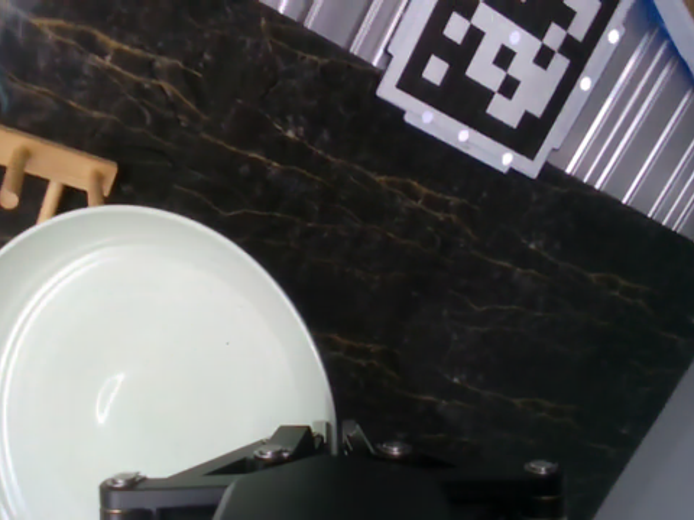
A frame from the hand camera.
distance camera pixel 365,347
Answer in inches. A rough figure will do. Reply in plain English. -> Looking through the camera, pixel 365,347 is about 23 in away.
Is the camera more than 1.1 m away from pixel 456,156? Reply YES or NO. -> NO
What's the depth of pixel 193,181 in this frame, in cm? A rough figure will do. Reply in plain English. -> The distance between the lens and pixel 193,181 is 46 cm.
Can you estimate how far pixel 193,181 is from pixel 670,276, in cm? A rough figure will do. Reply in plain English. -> The straight-line distance between pixel 670,276 and pixel 193,181 is 50 cm.
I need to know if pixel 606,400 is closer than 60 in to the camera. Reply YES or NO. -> YES
